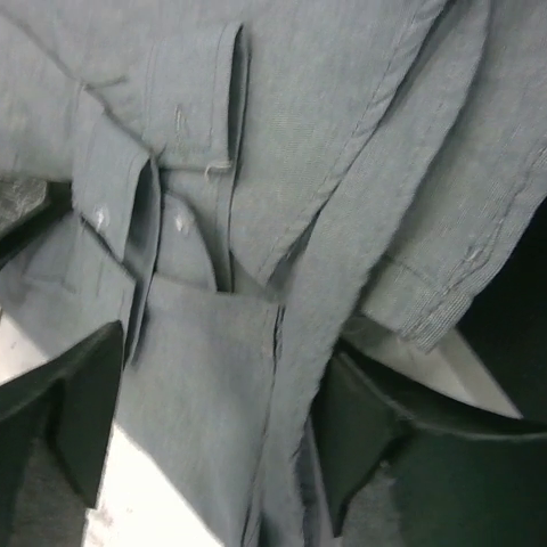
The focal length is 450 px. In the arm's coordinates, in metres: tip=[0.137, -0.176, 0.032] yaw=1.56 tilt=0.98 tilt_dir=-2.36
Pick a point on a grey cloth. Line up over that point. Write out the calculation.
Grey cloth: at (511, 143)
Spot straight below the gripper: (248, 318)
Gap right in the image ≈ 0.073 m
Gap up in the image ≈ 0.059 m
Image right, in the arm's axes = (cos(yaw), sin(yaw)) = (cos(1.56), sin(1.56)) = (0.011, 1.000)
Image up, in the arm's axes = (-sin(yaw), cos(yaw)) = (-1.000, 0.011)
Move = gap right × image right + gap up × image up = 0.073 × (0.011, 1.000) + 0.059 × (-1.000, 0.011) = (-0.058, 0.074) m
New position = tip + move = (0.137, -0.176) + (-0.058, 0.074) = (0.079, -0.102) m
Length of the move = √((-0.058)² + 0.074²) = 0.094 m
Lined up before moving (within 0.02 m)? 0.094 ≥ 0.02, so no
